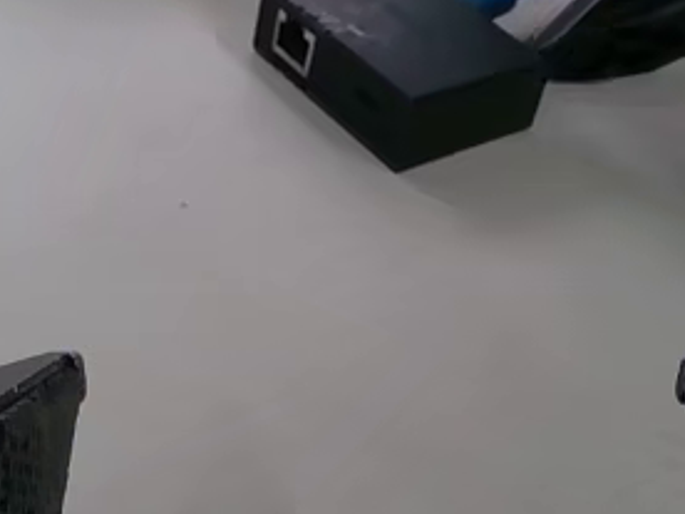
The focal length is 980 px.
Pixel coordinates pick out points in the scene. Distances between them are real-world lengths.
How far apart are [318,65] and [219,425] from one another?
0.338 feet

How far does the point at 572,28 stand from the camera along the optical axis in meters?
0.246

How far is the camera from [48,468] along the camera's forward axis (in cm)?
8.8

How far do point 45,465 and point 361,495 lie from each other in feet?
0.215

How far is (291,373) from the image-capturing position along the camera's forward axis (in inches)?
6.30

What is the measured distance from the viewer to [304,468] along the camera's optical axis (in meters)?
0.145

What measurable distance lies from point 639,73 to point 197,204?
0.407 feet

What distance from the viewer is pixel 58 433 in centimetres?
9.2

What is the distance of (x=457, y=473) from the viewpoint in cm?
15.1

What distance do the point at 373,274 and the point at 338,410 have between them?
0.036m

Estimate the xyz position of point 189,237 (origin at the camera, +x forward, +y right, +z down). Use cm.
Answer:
(18.2, -2.8, -0.3)

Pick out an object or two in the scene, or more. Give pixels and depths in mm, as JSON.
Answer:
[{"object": "box", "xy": [400, 65], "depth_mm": 215}]

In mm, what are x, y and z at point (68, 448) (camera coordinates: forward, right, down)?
(95, -27, 19)

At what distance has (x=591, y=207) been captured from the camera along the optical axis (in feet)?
0.700

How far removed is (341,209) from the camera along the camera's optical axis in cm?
19.8
